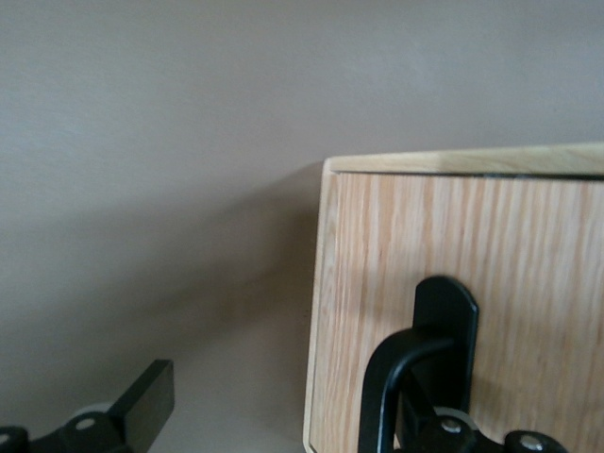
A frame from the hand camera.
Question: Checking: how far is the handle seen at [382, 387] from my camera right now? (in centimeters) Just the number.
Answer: 17.5

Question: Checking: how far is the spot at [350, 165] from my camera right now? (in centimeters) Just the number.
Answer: 34.4

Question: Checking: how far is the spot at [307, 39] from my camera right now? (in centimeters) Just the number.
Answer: 37.2

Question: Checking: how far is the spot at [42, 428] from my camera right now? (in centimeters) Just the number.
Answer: 30.9

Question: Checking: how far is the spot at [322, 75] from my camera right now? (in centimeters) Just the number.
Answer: 38.5

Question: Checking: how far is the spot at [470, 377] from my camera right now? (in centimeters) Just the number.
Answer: 21.3

